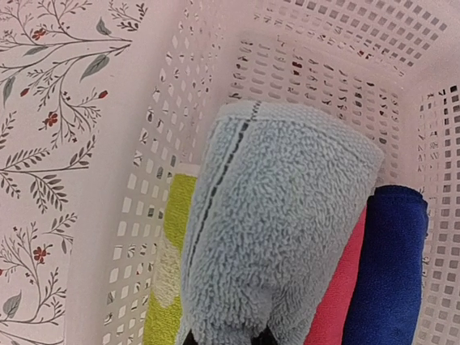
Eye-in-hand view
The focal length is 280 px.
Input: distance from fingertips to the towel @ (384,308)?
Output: Looks like 11.8 centimeters.
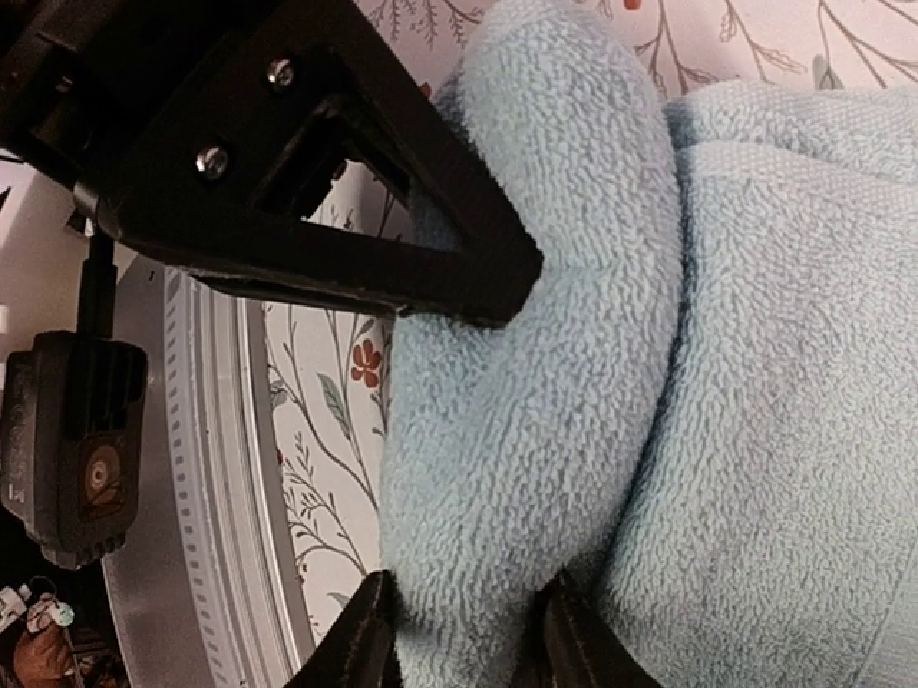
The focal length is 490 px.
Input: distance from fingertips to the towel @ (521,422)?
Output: Looks like 4.3 centimeters.
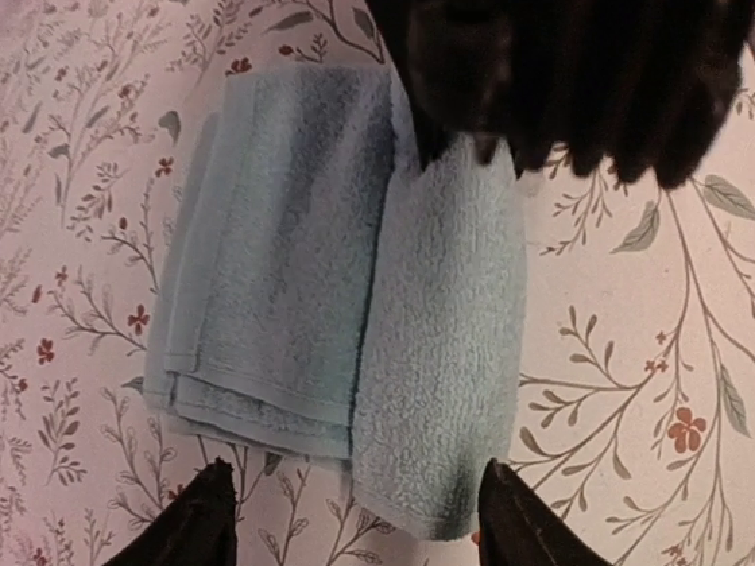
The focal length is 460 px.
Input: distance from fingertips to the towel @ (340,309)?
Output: Looks like 7.0 centimeters.
